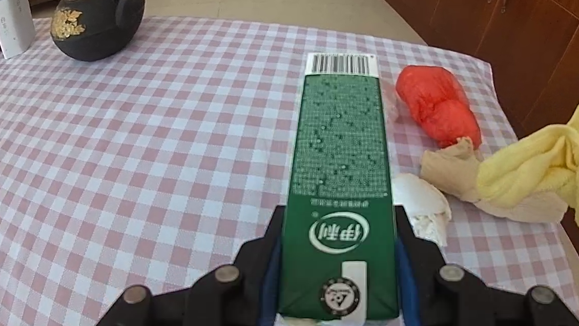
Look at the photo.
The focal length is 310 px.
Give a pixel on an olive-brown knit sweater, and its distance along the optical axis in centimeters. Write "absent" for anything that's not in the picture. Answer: absent
Point to the checked table, then give the depth in centimeters. Write "absent" for anything that's not in the picture. Answer: (116, 155), 23.4 cm
Point to the green milk carton, then give the depth in centimeters. Write "absent" for anything that's not in the picture. Answer: (338, 190), 10.5 cm
